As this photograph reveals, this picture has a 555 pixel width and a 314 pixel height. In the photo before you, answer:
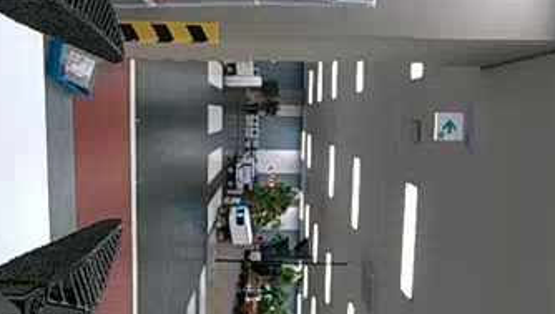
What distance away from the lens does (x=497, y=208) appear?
102.14 inches

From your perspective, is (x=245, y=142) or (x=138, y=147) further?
(x=245, y=142)

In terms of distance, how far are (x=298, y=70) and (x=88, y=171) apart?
33.129ft

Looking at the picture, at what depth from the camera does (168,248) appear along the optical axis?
409.7 cm

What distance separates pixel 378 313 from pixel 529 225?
11.168ft

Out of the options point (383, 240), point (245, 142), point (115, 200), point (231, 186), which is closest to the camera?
point (115, 200)

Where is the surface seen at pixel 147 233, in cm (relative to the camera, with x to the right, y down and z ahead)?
(-123.3, 71.9, 337.1)

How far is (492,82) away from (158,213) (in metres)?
3.215

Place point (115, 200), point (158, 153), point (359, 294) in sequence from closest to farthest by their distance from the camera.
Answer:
point (115, 200) < point (158, 153) < point (359, 294)

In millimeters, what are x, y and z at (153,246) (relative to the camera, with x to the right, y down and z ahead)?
(-1248, 900, 3604)

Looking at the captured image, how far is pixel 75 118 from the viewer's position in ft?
6.652

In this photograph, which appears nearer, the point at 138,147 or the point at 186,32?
the point at 186,32

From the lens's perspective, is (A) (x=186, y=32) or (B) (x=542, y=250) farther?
(B) (x=542, y=250)

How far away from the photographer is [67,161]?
1.964 metres

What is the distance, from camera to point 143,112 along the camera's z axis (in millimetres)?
3204

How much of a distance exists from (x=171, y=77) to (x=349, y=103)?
13.471 ft

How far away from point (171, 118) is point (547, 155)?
135.93 inches

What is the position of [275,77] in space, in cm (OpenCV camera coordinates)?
(-9.5, -262.5, 1171.6)

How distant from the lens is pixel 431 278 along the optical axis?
3591 millimetres

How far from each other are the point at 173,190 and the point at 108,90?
2.052 m

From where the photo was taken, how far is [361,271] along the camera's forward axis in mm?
6072

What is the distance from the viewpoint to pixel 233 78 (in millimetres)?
8890

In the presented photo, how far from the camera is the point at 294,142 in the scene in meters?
11.923
